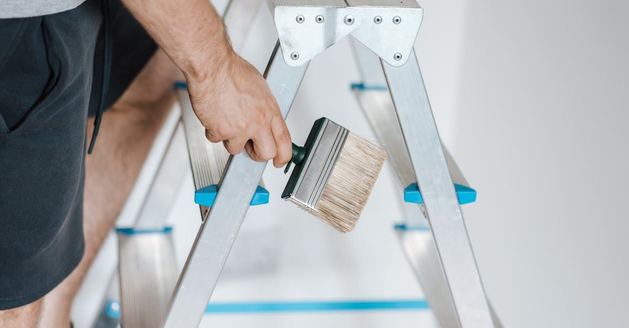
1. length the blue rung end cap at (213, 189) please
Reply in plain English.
Looks like 80 mm.
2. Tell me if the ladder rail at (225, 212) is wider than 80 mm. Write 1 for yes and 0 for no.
0
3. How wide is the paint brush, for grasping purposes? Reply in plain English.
About 101 mm across.
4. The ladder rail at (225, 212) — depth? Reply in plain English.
The depth is 959 mm.
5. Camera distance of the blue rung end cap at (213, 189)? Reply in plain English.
About 966 mm from the camera.
